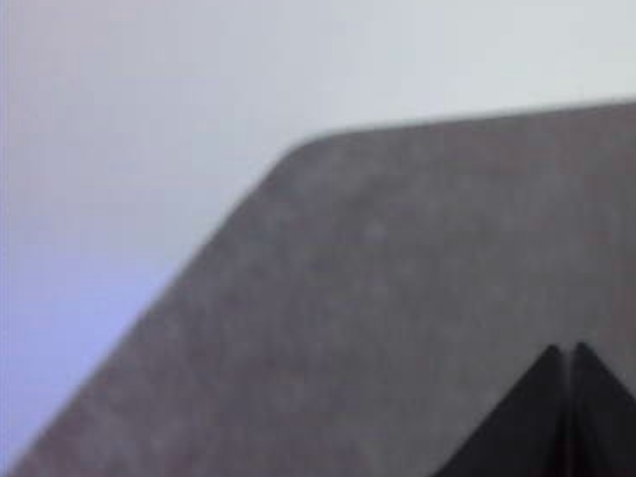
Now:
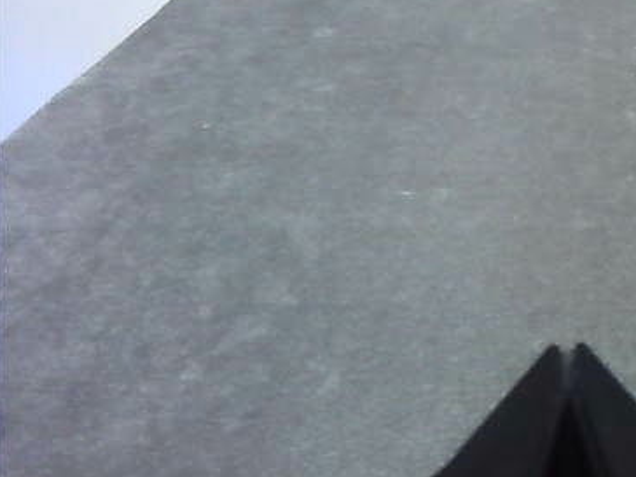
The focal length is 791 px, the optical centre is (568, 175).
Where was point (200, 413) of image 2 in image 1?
out of view
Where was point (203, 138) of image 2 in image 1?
[275, 352]
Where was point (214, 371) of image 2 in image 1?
out of view
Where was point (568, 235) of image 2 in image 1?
hidden
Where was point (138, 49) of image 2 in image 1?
[211, 261]
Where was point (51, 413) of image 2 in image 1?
out of view
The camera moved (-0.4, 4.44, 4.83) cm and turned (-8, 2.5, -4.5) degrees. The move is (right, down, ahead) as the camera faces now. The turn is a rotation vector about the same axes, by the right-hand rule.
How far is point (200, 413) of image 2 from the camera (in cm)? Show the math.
Match in image 1: out of view, so can't triangulate
Estimated depth ≈ 27.3 cm
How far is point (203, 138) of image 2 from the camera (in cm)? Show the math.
Match in image 1: (275, 352)
Lens distortion: small
With the camera's turn undone = (275, 352) rotated by (8, -2.5, 4.5) degrees = (232, 216)
Disparity in y = 216 − 138 = 78 px
Pixels from centre = 216 − 175 = 41 px
Depth = (focal length × move down − pixels from centre × move ahead) ÷ disparity = (791 × 4.44 − 41 × 4.83) ÷ 78 = (3512.04 − 198.03) ÷ 78 = 3314.01 ÷ 78 = 42.5 cm
